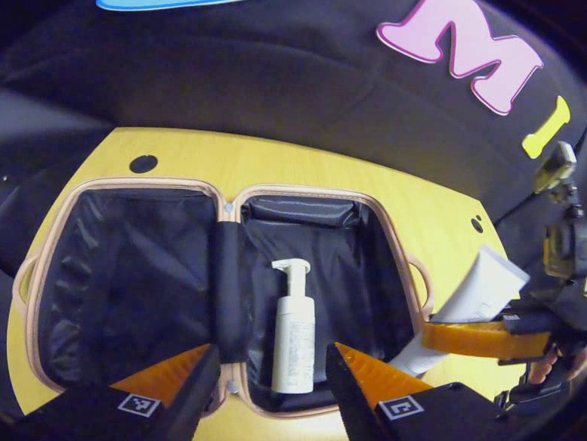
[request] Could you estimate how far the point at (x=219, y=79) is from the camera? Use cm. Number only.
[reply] 34.1
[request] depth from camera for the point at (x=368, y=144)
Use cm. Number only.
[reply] 49.8
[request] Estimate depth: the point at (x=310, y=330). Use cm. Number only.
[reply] 24.7
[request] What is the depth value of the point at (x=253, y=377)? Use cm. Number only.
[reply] 21.7
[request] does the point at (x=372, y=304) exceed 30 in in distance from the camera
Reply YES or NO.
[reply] NO.
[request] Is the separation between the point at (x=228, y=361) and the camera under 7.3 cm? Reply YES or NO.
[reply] NO.
